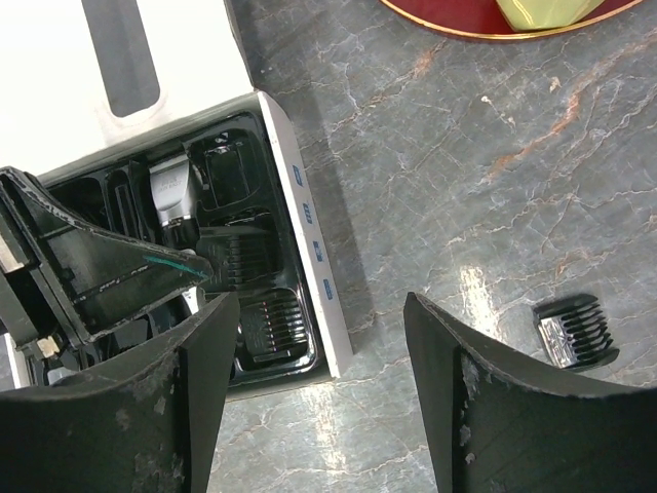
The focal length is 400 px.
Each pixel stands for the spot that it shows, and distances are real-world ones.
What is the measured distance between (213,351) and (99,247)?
15.0 centimetres

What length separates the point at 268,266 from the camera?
0.288m

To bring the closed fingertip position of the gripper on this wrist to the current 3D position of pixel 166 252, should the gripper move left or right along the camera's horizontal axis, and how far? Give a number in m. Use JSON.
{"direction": "left", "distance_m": 0.096}

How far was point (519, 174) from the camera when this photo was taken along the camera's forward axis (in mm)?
295

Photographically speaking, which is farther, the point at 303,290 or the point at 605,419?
the point at 303,290

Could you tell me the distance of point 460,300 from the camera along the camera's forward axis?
11.99 inches

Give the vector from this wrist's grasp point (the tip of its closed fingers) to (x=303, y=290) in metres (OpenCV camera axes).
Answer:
(-0.014, 0.008, 0.126)

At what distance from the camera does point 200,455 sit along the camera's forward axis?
0.343 feet

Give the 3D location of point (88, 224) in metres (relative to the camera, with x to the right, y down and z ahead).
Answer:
(-0.132, -0.013, 0.220)

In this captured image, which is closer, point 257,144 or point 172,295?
point 172,295

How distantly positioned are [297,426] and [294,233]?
16.9 centimetres

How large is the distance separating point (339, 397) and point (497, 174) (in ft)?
0.704

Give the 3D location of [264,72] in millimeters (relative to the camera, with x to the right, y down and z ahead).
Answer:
(-53, -151, 344)

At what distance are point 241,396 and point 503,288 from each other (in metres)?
0.207

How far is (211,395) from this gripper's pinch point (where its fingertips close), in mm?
51

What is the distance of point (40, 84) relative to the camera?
1.042 feet

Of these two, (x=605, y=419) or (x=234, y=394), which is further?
(x=234, y=394)

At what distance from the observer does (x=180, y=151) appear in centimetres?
32.1

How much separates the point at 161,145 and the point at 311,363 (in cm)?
20.3

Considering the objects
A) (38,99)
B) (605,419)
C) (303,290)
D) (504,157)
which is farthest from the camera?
(38,99)

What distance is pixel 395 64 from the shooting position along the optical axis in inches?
12.49

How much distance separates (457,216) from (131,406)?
277mm

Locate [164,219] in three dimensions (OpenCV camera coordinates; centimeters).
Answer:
(-12.6, -2.2, 31.1)

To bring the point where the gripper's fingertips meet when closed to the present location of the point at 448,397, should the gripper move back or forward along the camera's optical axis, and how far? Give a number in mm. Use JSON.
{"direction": "back", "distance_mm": 50}

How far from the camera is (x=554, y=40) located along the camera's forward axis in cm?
29.0

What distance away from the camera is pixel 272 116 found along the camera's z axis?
0.280m

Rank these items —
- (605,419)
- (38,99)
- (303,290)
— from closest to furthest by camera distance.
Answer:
(605,419), (303,290), (38,99)
